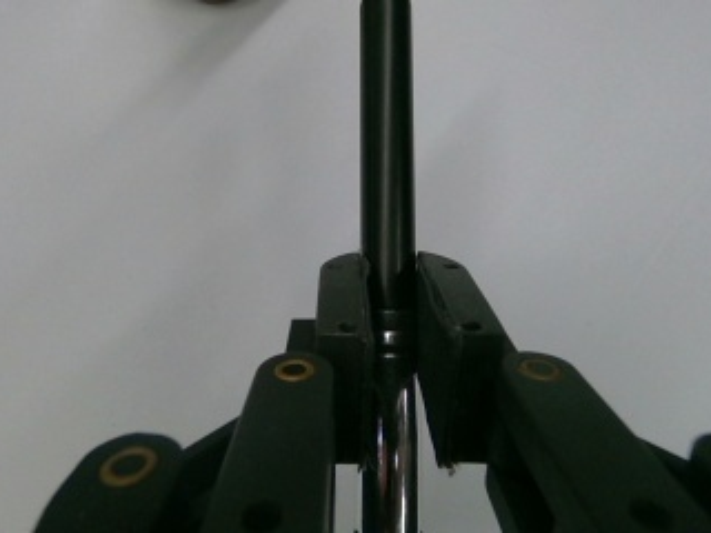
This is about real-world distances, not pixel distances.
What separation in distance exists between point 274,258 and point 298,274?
0.011m

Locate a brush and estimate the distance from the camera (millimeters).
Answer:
(385, 167), 89 millimeters

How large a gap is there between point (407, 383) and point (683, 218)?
0.152 meters

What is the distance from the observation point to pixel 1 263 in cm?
18.2

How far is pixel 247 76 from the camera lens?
0.662 feet

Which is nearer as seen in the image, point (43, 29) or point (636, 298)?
point (636, 298)

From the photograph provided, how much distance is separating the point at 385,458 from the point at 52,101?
0.205 m

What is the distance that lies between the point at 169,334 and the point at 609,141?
185mm

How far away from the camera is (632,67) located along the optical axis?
0.658 ft

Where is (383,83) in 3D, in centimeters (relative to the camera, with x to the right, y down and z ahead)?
(0.5, -3.4, 9.0)

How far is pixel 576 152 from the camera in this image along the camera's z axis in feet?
0.627

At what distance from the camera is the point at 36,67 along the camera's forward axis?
20.5cm

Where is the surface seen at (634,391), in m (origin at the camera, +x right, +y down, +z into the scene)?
(0.096, 0.043, 0.168)

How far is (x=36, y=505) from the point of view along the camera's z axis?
0.160 meters

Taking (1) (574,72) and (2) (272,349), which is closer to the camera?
(2) (272,349)

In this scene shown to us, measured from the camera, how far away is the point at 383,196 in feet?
0.290

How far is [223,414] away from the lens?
6.56 inches

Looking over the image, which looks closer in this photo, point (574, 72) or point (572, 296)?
point (572, 296)
